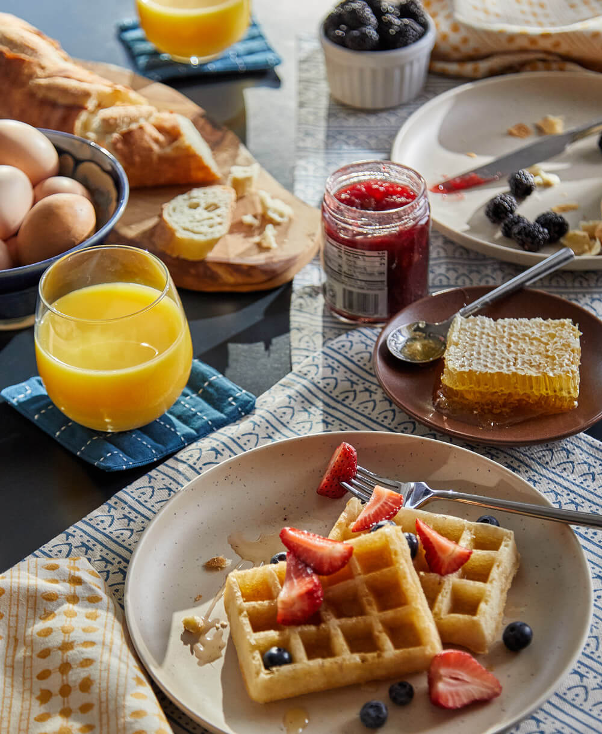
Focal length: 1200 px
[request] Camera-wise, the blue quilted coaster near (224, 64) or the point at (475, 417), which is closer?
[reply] The point at (475, 417).
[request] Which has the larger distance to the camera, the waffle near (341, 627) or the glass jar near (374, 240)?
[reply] The glass jar.
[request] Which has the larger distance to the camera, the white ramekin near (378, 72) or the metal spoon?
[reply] The white ramekin.
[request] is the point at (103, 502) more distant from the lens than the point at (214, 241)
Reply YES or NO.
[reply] NO.
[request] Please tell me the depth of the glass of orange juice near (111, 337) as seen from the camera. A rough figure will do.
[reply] About 631 millimetres.
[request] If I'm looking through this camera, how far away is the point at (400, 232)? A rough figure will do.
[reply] About 695 millimetres.
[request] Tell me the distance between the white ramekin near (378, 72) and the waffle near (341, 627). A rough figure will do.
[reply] About 497 millimetres.
